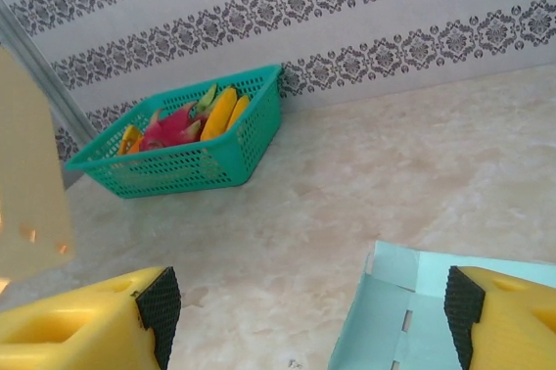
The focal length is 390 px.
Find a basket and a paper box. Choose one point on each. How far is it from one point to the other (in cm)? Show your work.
Basket: at (224, 161), depth: about 56.4 cm
Paper box: at (402, 280), depth: about 34.8 cm
Difference in the image plane: about 23.0 cm
Depth difference = 56.4 - 34.8 = 21.6 cm
Distance = sqrt(difference in the image plane^2 + depth difference^2) = sqrt(23.0^2 + 21.6^2) = 31.6 cm
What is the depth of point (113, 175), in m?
0.643
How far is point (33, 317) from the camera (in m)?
0.068
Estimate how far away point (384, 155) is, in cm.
54.5
